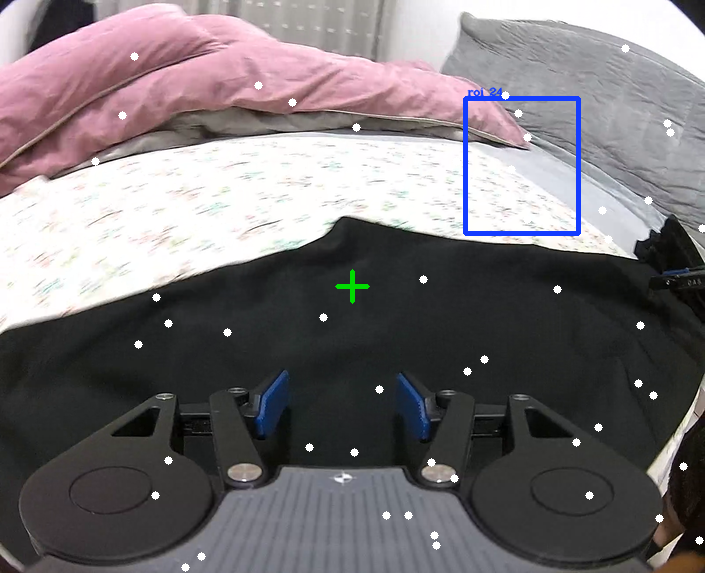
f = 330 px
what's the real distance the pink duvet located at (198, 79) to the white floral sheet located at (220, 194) Approx. 333 mm
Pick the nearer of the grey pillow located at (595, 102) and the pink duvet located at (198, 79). The pink duvet
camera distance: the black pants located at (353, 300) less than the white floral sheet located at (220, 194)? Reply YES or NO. YES
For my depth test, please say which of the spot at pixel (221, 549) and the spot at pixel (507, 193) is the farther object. The spot at pixel (507, 193)
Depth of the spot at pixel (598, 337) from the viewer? Approx. 240 mm
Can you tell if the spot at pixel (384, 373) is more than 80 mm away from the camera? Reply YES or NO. YES
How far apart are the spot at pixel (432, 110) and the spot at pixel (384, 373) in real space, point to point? Approx. 793 mm
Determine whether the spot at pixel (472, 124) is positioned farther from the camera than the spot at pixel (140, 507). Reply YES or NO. YES
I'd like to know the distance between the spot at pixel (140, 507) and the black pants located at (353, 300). Approx. 194 mm
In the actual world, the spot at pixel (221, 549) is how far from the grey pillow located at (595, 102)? Approx. 1436 mm
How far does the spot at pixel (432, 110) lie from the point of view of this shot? Approx. 738 mm
